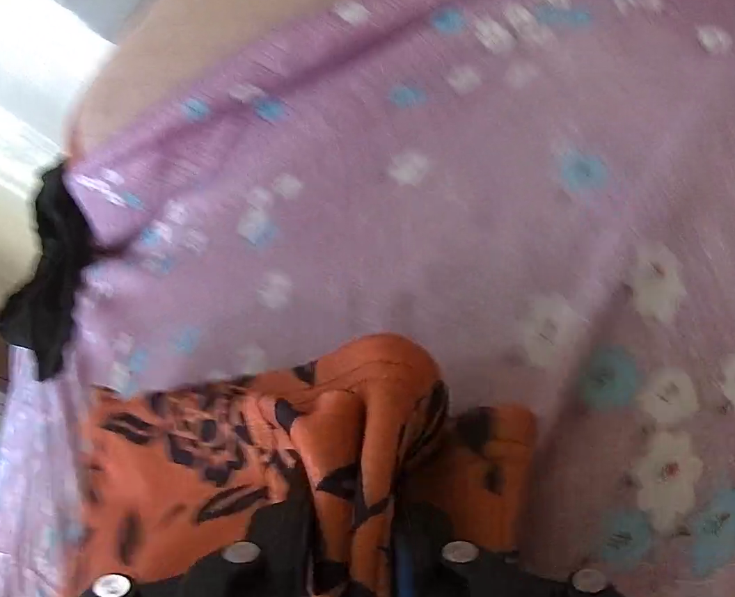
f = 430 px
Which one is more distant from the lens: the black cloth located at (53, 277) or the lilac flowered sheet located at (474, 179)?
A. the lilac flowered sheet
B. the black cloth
B. the black cloth
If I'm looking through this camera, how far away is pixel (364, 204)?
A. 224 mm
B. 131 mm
A. 224 mm
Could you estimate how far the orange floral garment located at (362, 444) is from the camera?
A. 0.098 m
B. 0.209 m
A. 0.098 m
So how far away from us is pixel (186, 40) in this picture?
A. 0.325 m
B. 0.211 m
A. 0.325 m
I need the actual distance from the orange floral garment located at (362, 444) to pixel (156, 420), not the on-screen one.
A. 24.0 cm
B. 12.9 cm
B. 12.9 cm
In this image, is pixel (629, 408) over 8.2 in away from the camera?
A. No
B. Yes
A. No
